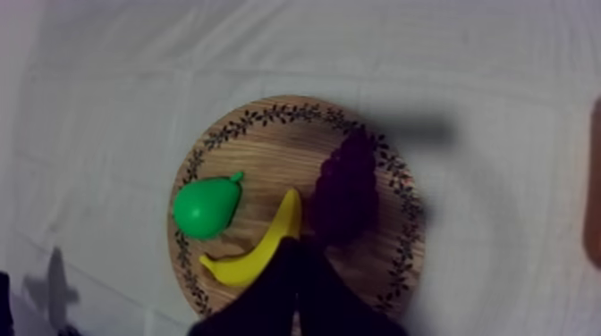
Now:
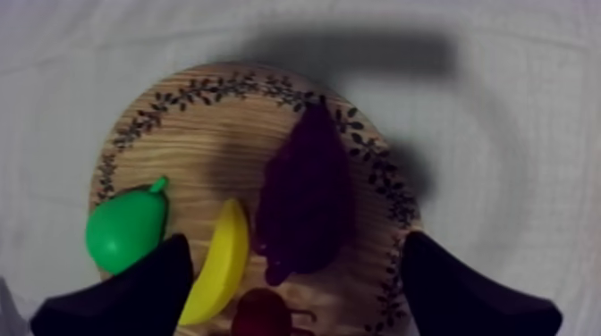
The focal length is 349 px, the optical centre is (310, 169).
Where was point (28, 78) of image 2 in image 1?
[129, 84]
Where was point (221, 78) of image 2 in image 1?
[295, 106]
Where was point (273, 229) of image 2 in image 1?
[322, 205]
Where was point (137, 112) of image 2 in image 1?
[228, 121]
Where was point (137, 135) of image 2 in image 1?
[225, 138]
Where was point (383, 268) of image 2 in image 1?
[394, 249]
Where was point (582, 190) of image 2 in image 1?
[549, 207]
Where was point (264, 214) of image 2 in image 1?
[317, 195]
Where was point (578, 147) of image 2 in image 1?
[545, 174]
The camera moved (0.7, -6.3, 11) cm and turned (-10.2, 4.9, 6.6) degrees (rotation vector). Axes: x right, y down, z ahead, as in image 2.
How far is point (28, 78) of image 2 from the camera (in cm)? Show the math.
Match in image 1: (129, 84)
Lens distortion: too large to triangulate
Estimated depth ≈ 30.5 cm
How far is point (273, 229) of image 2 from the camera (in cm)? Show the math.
Match in image 1: (322, 205)
Lens distortion: small
With the camera's turn undone = (322, 205) rotated by (10.2, -4.9, -6.6) degrees = (293, 143)
Disparity in y = 143 - 229 = -86 px
Pixels from centre = 143 - 169 = -26 px
Depth = (focal length · move down - pixels from centre · move ahead) / disparity = (349 · (-6.3) - (-26) · 11) / (-86) = (-2198.7 - (-286)) / (-86) = -1912.7 / (-86) = 22.2 cm
